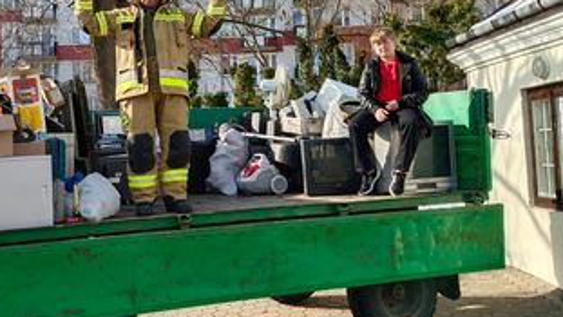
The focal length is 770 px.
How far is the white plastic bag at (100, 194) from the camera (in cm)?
491.0
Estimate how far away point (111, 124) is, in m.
6.98
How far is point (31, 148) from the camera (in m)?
4.71
